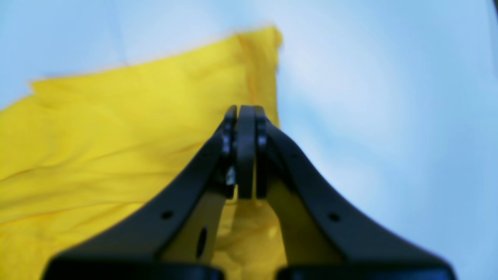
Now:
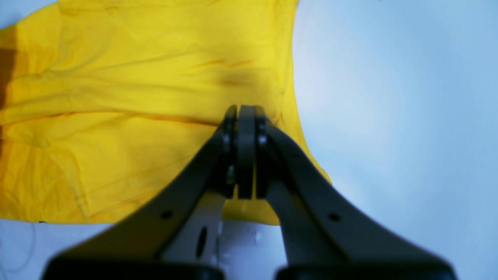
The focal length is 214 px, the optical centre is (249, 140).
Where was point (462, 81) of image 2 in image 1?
[391, 117]
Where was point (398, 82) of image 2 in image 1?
[326, 129]
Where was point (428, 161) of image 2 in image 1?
[368, 205]
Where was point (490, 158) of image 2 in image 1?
[431, 192]
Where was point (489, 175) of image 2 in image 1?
[433, 209]
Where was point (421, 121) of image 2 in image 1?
[355, 165]
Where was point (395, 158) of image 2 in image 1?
hidden
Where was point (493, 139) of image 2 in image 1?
[432, 172]
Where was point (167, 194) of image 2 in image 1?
on the gripper
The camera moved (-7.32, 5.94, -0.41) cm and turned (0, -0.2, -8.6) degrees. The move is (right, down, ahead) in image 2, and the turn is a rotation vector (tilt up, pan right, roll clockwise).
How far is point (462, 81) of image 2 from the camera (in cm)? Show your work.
Match in image 1: (391, 117)
Lens distortion: small
With the camera's turn undone = (391, 117) rotated by (0, 0.2, 8.6) degrees = (394, 139)
Parallax in x = 394 − 462 = -68 px
Pixels from centre = 394 − 249 = 145 px
Depth = (focal length × move right − pixels from centre × move ahead) / parallax = (214 × (-7.32) − 145 × (-0.41)) / (-68) = (-1566.48 − (-59.45)) / (-68) = -1507.03 / (-68) = 22.2 cm
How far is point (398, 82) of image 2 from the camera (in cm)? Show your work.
Match in image 1: (326, 129)
Lens distortion: small
With the camera's turn undone = (326, 129) rotated by (0, 0.2, 8.6) degrees = (328, 141)
Parallax in x = 328 − 398 = -70 px
Pixels from centre = 328 − 249 = 79 px
Depth = (focal length × move right − pixels from centre × move ahead) / parallax = (214 × (-7.32) − 79 × (-0.41)) / (-70) = (-1566.48 − (-32.39)) / (-70) = -1534.09 / (-70) = 21.9 cm
